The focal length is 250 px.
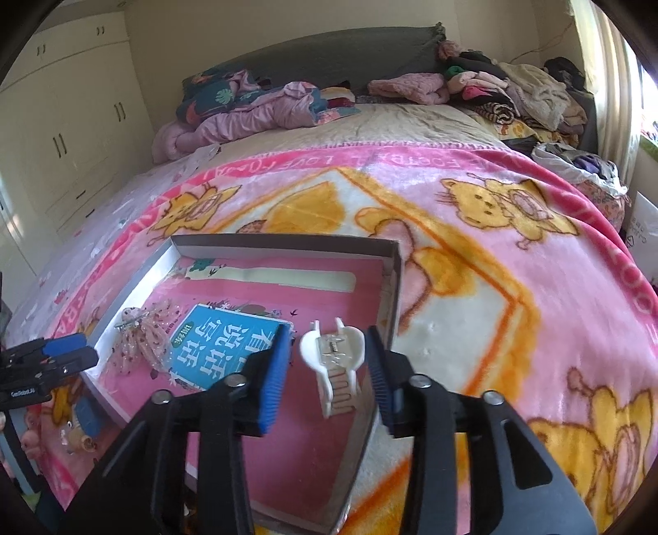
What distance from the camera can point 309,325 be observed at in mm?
209

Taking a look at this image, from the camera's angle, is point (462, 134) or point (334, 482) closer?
point (334, 482)

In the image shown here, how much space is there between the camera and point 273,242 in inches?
10.24

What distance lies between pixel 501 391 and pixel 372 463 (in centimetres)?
10.1

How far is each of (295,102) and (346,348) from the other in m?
1.136

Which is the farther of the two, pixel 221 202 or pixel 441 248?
pixel 221 202

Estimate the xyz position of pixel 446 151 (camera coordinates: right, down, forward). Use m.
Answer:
(0.276, -0.274, 0.486)

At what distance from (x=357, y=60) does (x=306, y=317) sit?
1870 mm

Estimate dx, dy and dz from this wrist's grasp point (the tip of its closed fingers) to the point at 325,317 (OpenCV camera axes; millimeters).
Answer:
(-2, 3, 83)

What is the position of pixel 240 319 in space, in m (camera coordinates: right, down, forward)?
(-0.080, 0.046, 0.224)

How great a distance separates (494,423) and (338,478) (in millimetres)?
112

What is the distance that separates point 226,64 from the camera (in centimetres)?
144.5

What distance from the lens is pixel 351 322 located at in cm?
20.4

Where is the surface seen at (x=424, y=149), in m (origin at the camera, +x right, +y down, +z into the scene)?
(0.225, -0.279, 0.504)

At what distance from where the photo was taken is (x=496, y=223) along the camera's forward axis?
0.885 feet

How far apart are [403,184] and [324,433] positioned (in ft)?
1.188

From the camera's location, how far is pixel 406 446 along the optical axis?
4.84 inches

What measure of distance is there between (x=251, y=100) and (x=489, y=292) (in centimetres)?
133.3

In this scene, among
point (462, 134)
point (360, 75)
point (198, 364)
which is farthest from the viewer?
point (360, 75)

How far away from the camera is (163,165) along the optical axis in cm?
116.0

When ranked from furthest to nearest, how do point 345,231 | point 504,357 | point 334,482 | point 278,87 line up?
1. point 278,87
2. point 345,231
3. point 504,357
4. point 334,482

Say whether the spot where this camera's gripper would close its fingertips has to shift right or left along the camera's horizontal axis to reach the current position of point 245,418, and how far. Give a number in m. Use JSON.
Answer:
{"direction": "left", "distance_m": 0.025}

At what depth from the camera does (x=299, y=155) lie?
0.574m

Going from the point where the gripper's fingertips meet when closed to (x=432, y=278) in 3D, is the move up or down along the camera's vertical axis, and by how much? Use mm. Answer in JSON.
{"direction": "up", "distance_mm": 29}

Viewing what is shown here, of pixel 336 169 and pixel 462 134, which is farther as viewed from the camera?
pixel 462 134

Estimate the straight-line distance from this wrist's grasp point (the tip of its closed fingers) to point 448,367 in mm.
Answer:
96

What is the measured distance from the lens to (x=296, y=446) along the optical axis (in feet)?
0.448
